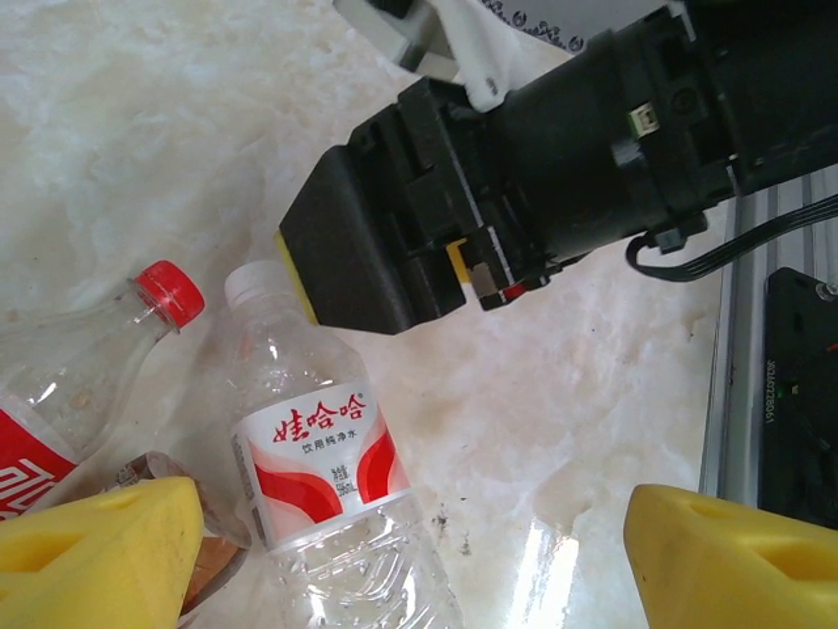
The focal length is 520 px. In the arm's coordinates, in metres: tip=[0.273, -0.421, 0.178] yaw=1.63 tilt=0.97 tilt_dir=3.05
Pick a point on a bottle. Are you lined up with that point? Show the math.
Bottle: pixel (333, 507)
Spot straight below the gripper: (353, 550)
Error right in the image ≈ -0.009 m
Error up in the image ≈ 0.014 m
Image right, in the arm's axes = (cos(yaw), sin(yaw)) = (cos(1.63), sin(1.63)) = (-0.059, 0.998)
Image up, in the arm's axes = (-sin(yaw), cos(yaw)) = (-0.998, -0.059)
Move = error right × image right + error up × image up = -0.009 × (-0.059, 0.998) + 0.014 × (-0.998, -0.059) = (-0.013, -0.010) m
New position = tip + move = (0.273, -0.421) + (-0.013, -0.010) = (0.260, -0.431) m
Distance to move = √((-0.013)² + (-0.010)²) = 0.016 m
Lined up (within 0.02 m)? 0.016 < 0.02, so yes
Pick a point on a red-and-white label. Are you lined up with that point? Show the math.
Red-and-white label: pixel (316, 452)
Spot straight below the gripper: (353, 550)
Error right in the image ≈ -0.017 m
Error up in the image ≈ 0.032 m
Image right, in the arm's axes = (cos(yaw), sin(yaw)) = (cos(1.63), sin(1.63)) = (-0.059, 0.998)
Image up, in the arm's axes = (-sin(yaw), cos(yaw)) = (-0.998, -0.059)
Move = error right × image right + error up × image up = -0.017 × (-0.059, 0.998) + 0.032 × (-0.998, -0.059) = (-0.031, -0.019) m
New position = tip + move = (0.273, -0.421) + (-0.031, -0.019) = (0.242, -0.440) m
Distance to move = √((-0.031)² + (-0.019)²) = 0.036 m
Lined up (within 0.02 m)? 0.036 ≥ 0.02, so no
